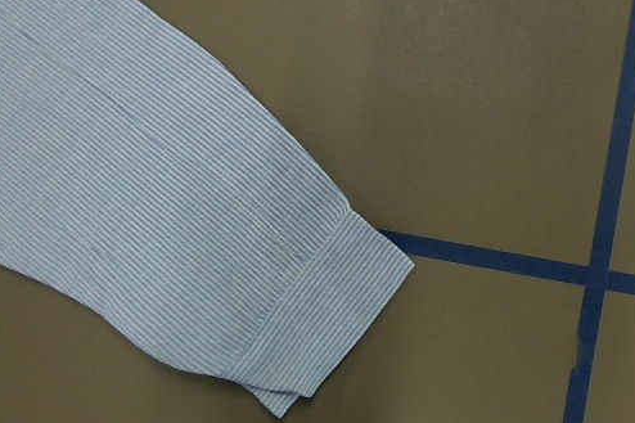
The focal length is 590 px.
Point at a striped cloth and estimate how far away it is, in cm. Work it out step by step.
Position in the image: (125, 175)
Endpoints: (41, 281), (210, 55)
Apparent size = √((210 − 41)² + (281 − 55)²) = 282 px
Physical size ≈ 14.8 cm
Distance from the camera = focal length × physical size ÷ apparent size = 590 × 14.8 ÷ 282 = 31.0 cm
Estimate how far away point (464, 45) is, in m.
0.309
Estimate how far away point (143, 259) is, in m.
0.309
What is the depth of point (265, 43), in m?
0.315
